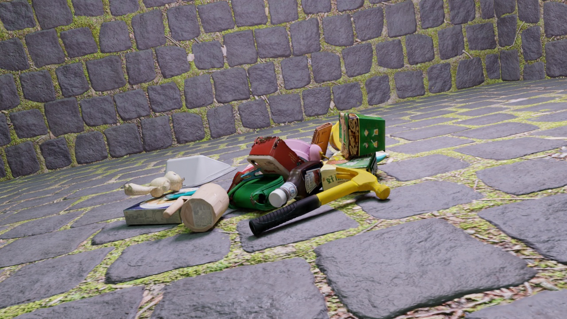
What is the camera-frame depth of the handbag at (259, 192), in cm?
97.3
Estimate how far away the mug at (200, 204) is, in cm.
91.4
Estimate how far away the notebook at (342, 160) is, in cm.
129.7
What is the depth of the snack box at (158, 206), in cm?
107.9
